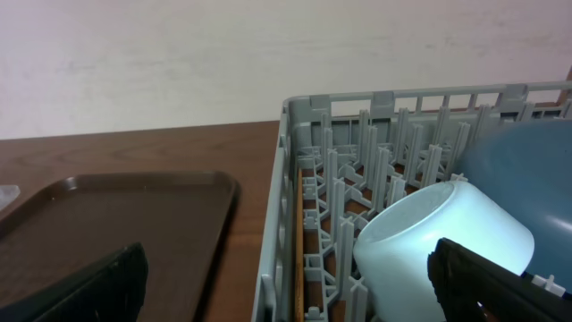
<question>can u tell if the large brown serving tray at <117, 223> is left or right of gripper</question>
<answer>left</answer>
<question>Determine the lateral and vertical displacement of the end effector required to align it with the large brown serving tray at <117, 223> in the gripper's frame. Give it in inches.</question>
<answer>left by 8.5 inches, down by 6.2 inches</answer>
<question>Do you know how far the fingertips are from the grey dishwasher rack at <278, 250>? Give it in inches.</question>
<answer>4.6 inches</answer>
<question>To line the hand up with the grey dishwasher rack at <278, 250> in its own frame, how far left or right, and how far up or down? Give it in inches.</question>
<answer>left by 0.2 inches, down by 2.9 inches</answer>
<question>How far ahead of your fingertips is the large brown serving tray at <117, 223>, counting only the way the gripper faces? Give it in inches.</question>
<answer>9.1 inches</answer>
